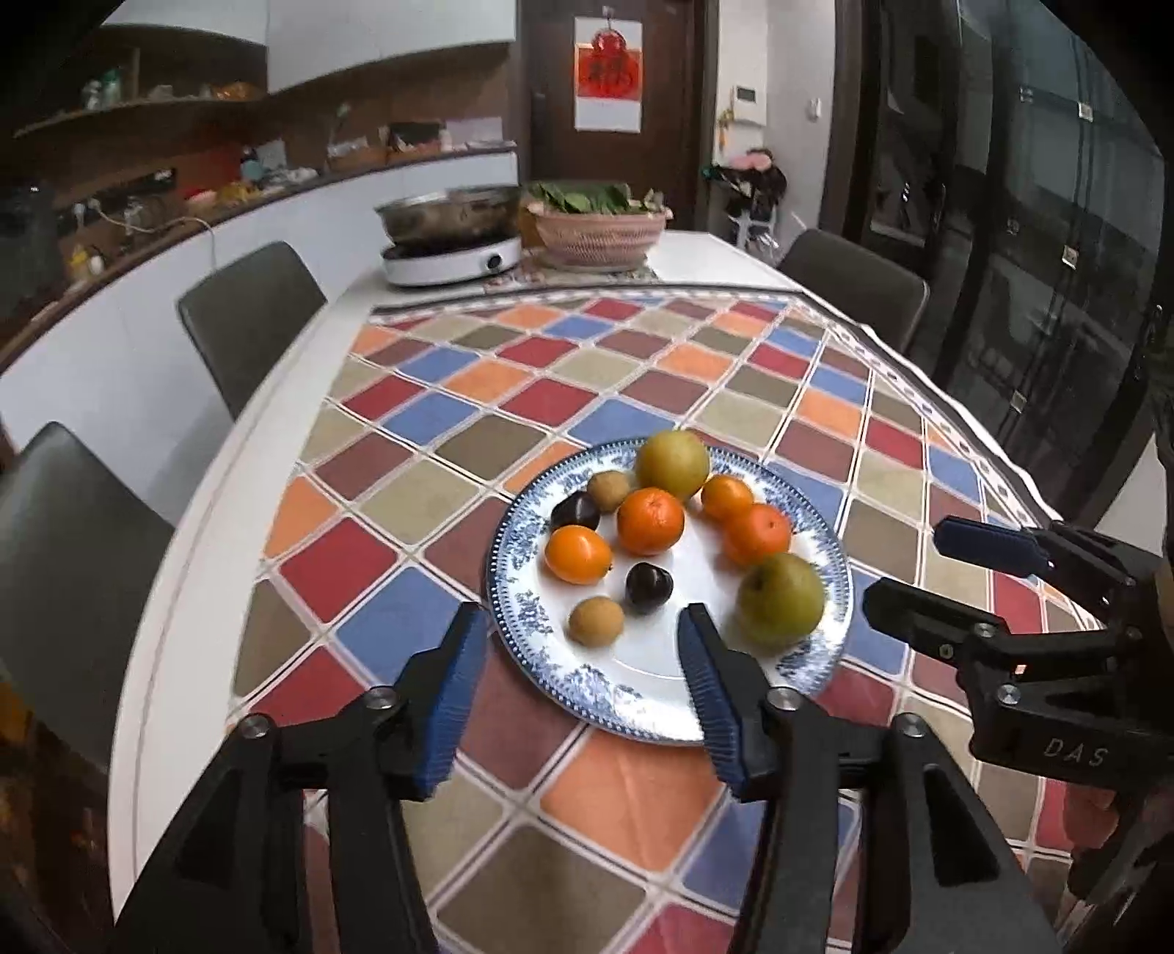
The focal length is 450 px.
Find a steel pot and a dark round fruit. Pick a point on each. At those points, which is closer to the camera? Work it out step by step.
Steel pot: at (458, 216), depth: about 56.4 cm
Dark round fruit: at (650, 584), depth: about 22.5 cm
Comparison: 22.5 < 56.4
Closer to the camera: dark round fruit
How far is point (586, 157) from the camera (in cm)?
175.7
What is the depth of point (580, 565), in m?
0.238
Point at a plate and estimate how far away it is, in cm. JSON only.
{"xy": [629, 687], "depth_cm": 20.1}
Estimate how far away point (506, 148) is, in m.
1.385
